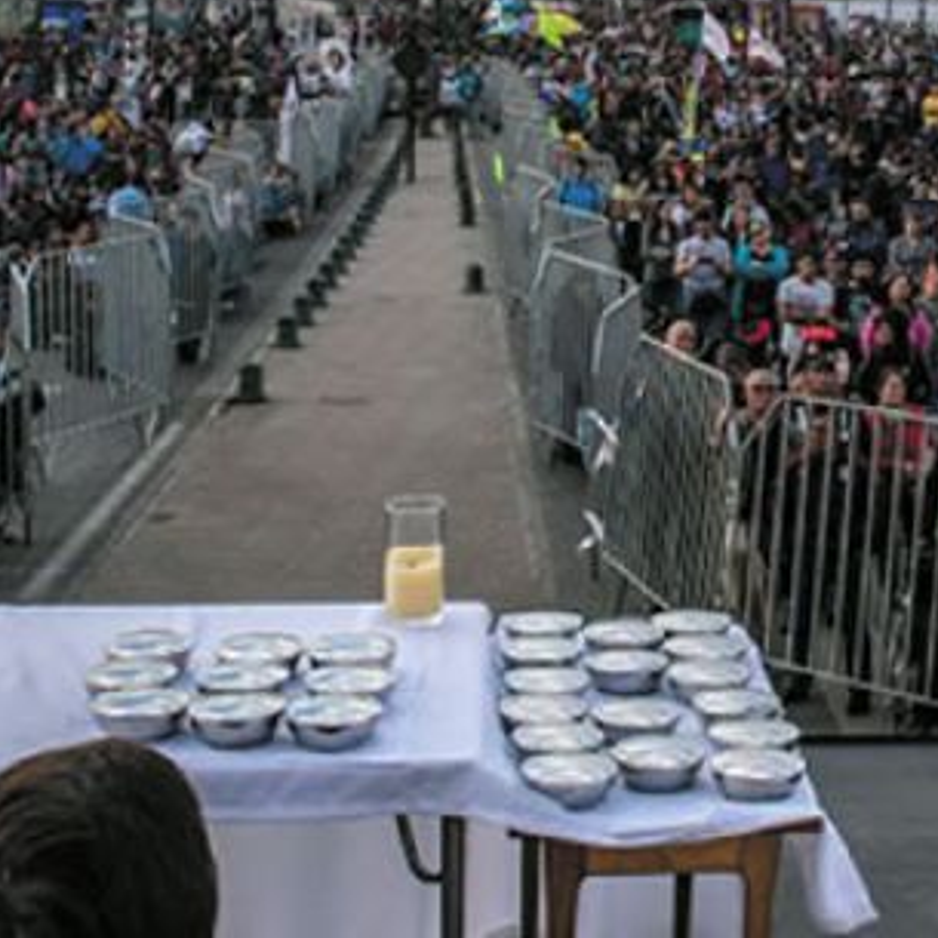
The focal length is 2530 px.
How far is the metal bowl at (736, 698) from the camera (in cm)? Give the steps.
Endpoints: (693, 711), (778, 698)
True size ≈ 18.6 cm
Size in the image = √((778 − 693)² + (711 − 698)²) = 86 px
Distance = focal length × true size ÷ size in the image = 2530 × 18.6 ÷ 86 = 547.2 cm
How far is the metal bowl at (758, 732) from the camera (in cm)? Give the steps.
Endpoints: (705, 734), (800, 734)
True size ≈ 20.0 cm
Size in the image = 800 − 705 = 95 px
Distance = focal length × true size ÷ size in the image = 2530 × 20.0 ÷ 95 = 532.6 cm
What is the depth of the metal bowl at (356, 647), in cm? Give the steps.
Endpoints: (306, 649), (397, 649)
True size ≈ 20.3 cm
Size in the image = 397 − 306 = 91 px
Distance = focal length × true size ÷ size in the image = 2530 × 20.3 ÷ 91 = 564.4 cm
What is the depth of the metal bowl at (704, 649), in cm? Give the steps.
Endpoints: (660, 647), (749, 647)
True size ≈ 20.6 cm
Size in the image = 749 − 660 = 89 px
Distance = focal length × true size ÷ size in the image = 2530 × 20.6 ÷ 89 = 585.6 cm
